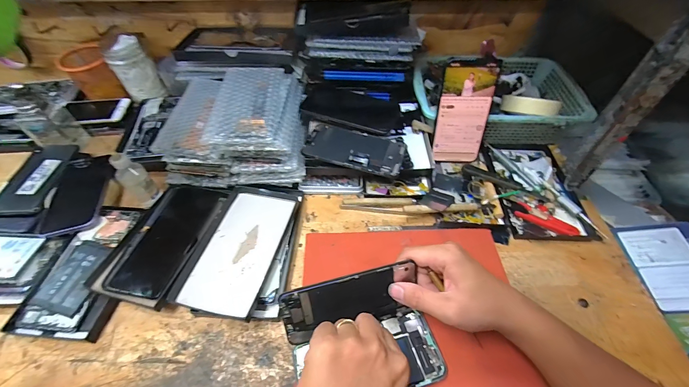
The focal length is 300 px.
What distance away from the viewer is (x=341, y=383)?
0.219 meters

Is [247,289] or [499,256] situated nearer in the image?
[247,289]

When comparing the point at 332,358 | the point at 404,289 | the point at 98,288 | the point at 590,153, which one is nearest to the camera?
the point at 332,358

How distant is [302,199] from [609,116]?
41.6cm

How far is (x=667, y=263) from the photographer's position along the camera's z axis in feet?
1.241

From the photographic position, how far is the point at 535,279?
0.374 m

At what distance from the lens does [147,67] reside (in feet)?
1.814

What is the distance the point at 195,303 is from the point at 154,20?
49.8 centimetres

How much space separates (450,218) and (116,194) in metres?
0.505

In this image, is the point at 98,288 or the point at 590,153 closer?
the point at 98,288

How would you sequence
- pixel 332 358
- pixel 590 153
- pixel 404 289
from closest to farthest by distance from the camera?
pixel 332 358, pixel 404 289, pixel 590 153

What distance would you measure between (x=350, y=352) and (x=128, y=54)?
0.604 metres

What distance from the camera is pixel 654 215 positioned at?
1.667 ft

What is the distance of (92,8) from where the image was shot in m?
0.513

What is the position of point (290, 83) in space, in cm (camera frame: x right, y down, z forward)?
(-8.5, -17.5, 47.4)

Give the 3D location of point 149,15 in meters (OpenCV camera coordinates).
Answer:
(-0.338, -0.309, 0.519)

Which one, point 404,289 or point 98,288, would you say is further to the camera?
point 98,288

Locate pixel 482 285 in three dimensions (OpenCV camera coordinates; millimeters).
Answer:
(133, 89, 289)

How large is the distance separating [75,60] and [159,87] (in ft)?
0.581

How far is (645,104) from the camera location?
340mm

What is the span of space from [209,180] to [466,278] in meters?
0.376

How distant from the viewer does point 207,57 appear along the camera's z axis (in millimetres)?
496

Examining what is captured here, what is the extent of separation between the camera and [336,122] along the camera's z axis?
1.532 ft
